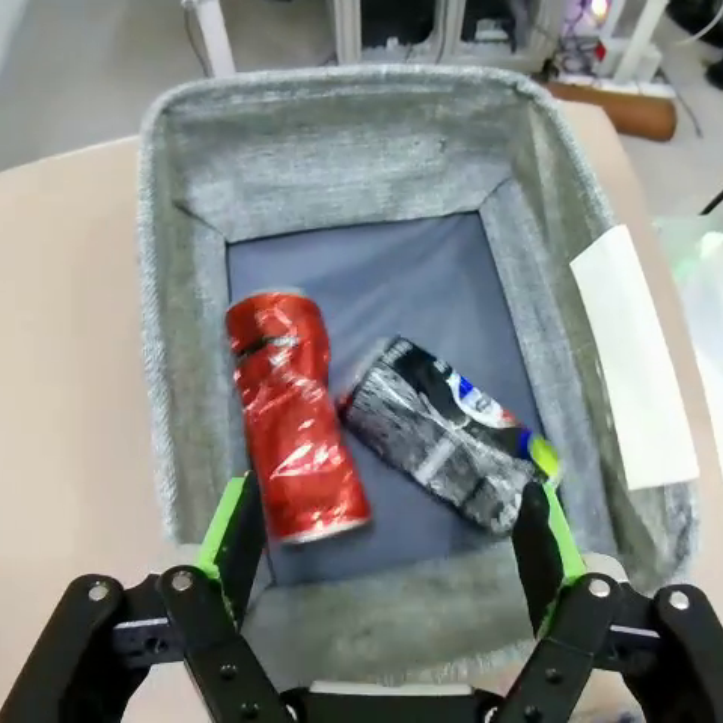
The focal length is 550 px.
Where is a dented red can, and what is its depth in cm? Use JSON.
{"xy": [294, 437], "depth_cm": 25.1}
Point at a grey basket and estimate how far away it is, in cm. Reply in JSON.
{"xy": [324, 158], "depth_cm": 30.5}
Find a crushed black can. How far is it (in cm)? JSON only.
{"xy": [446, 431], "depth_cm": 25.4}
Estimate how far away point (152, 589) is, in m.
0.10
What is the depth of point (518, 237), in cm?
32.3
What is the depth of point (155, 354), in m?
0.20
